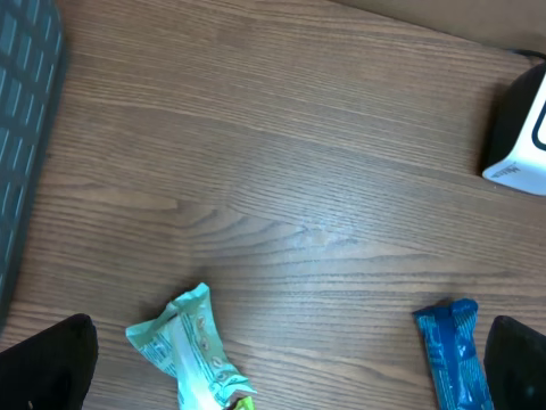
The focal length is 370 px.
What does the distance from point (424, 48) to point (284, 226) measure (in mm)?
260

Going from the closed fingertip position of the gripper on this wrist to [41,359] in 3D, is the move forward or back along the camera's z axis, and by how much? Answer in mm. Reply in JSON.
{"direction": "back", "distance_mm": 24}

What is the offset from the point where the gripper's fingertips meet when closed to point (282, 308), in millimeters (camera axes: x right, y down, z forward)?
(7, 69, 274)

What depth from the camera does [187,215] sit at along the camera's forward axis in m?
0.37

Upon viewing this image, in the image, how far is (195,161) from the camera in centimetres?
37.8

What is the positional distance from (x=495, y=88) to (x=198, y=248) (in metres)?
0.38

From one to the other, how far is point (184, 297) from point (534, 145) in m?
0.36

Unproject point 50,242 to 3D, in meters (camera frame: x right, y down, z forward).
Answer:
(-0.211, 0.035, 0.357)

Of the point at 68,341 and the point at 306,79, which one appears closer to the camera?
the point at 68,341

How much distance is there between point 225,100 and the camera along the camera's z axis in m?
0.39

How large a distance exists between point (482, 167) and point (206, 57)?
0.33 meters

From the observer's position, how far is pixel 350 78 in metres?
0.40

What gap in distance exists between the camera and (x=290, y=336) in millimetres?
367

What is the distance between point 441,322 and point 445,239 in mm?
88

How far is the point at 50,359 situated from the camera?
7.3 cm

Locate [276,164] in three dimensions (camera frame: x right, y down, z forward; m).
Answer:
(0.004, -0.042, 0.385)

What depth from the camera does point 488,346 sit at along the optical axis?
0.08m

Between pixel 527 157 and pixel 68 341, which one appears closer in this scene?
pixel 68 341

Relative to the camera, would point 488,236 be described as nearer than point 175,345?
No

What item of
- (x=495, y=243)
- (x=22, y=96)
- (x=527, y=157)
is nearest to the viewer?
(x=22, y=96)

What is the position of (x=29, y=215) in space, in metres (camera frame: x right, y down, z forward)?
(-0.231, 0.010, 0.357)

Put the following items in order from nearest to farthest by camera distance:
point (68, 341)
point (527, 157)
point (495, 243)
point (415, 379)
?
point (68, 341) < point (527, 157) < point (415, 379) < point (495, 243)

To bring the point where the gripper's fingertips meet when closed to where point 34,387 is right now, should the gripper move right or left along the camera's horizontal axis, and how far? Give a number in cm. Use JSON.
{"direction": "left", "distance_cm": 4.3}

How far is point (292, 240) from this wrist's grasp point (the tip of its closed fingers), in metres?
0.28

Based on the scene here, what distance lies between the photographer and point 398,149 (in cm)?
39.9

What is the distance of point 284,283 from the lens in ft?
1.22

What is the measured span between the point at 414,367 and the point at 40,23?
1.554ft
